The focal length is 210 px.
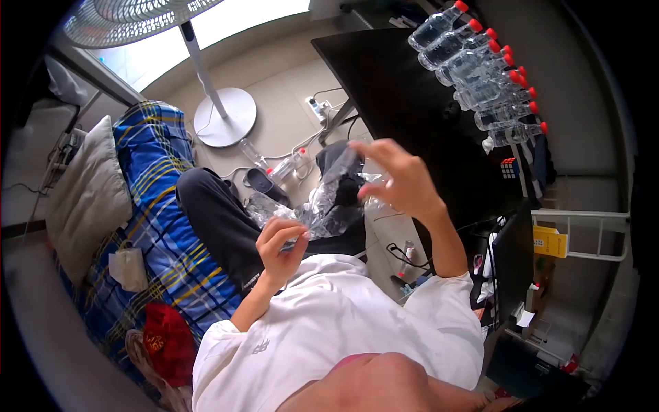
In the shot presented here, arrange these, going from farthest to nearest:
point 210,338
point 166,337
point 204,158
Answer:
point 204,158 > point 166,337 > point 210,338

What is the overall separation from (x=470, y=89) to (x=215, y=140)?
110.8 cm

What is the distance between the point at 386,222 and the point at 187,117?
173.5cm

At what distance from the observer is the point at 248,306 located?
396 millimetres

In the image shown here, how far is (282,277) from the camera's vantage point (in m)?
0.359

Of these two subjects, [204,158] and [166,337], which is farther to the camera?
[204,158]

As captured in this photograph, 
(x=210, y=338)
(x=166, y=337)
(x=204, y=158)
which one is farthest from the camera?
(x=204, y=158)

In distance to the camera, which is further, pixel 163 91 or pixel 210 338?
pixel 163 91

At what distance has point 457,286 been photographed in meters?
0.335

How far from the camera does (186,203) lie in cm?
45.0

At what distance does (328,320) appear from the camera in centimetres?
37.7

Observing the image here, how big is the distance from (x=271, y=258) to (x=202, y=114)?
99.8 cm

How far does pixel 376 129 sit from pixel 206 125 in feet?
2.896

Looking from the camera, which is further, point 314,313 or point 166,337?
point 166,337

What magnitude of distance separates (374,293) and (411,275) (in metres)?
0.847

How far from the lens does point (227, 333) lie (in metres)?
0.370

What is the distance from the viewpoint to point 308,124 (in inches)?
42.50

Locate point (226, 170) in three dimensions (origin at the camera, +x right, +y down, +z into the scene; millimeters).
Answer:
(-509, -256, 1006)

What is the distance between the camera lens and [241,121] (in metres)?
0.965

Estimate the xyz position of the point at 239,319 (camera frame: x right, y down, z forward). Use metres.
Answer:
(-0.183, 0.220, 0.400)

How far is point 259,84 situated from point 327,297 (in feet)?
3.710

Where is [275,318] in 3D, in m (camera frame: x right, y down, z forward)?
(-0.104, 0.214, 0.413)

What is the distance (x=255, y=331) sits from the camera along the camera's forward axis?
369 mm
